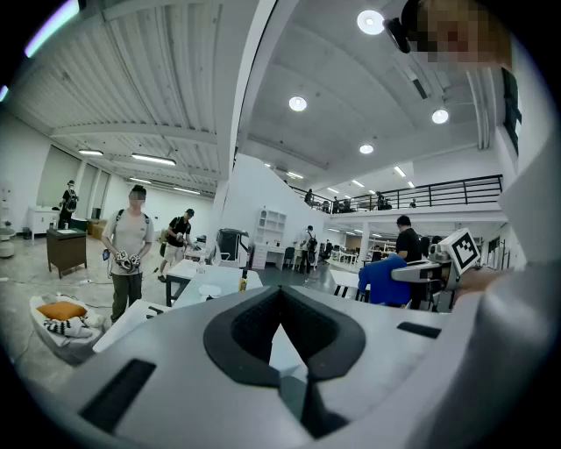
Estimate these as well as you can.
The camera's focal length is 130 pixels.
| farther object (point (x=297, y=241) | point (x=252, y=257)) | Point (x=297, y=241). |
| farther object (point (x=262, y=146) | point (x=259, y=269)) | Point (x=262, y=146). |
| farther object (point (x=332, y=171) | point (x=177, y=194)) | Point (x=332, y=171). |
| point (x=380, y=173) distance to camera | 6.1 m. |
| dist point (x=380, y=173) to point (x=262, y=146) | 6.8 m. |
